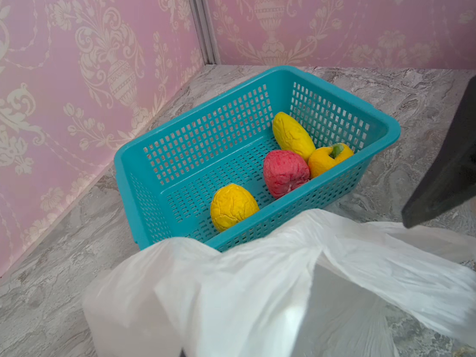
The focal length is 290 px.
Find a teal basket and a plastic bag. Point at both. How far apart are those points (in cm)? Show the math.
Teal basket: pixel (208, 150), depth ≈ 54.5 cm
Plastic bag: pixel (345, 269), depth ≈ 14.5 cm
Offset in the image plane ≈ 11.0 cm
Depth offset = 54.5 − 14.5 = 40.0 cm
Distance = √(offset in the image plane² + depth offset²) = √(11.0² + 40.0²) = 41.5 cm
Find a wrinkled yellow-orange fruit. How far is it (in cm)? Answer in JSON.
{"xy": [291, 135], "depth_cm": 48.3}
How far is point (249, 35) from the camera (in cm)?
80.9
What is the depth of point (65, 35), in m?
0.55
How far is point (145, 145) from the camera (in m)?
0.50
